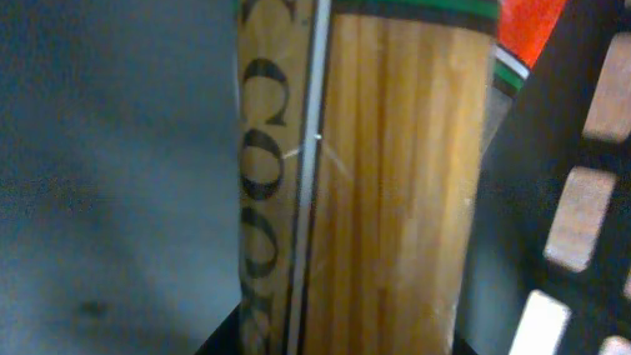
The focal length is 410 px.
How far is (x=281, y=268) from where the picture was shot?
63mm

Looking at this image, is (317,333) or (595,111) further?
(595,111)

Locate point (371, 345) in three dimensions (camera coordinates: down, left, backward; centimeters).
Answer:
(2.6, -0.9, -6.2)

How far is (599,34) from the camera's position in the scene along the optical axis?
97 mm

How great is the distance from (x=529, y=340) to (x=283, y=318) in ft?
0.26

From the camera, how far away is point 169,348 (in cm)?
11.6

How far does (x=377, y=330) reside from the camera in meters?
0.06

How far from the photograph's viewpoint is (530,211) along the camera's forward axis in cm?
11.0

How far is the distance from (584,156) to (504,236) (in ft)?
0.10

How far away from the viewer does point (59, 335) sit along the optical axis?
11.1cm

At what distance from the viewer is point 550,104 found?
0.11 metres

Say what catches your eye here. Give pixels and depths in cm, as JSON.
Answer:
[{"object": "spaghetti pack", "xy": [400, 190], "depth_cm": 5.8}]

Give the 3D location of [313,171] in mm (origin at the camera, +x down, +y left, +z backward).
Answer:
(-1, 0, -60)

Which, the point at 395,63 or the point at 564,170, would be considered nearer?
the point at 395,63

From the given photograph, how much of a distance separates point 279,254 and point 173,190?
0.06m

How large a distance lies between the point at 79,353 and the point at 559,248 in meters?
0.13

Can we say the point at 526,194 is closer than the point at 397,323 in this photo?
No

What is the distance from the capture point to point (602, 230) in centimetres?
9.2
